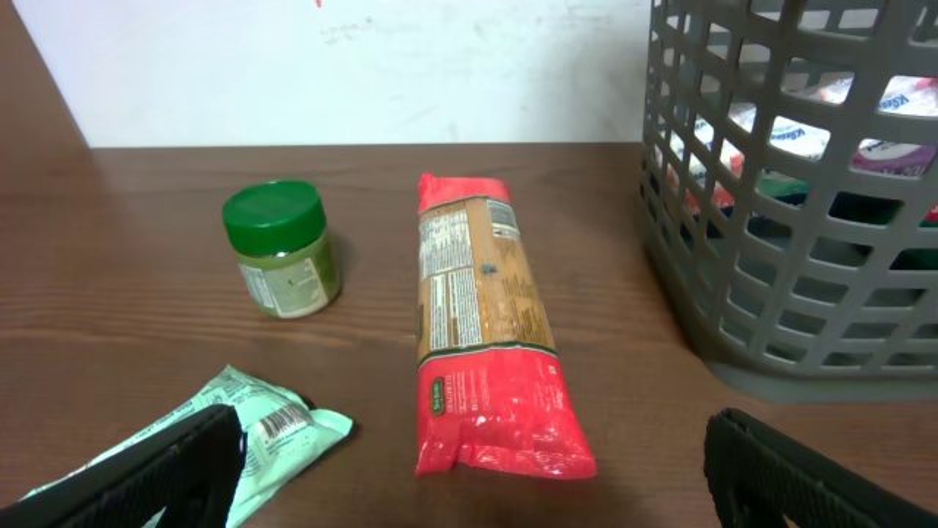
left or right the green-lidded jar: left
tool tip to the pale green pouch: 7.0in
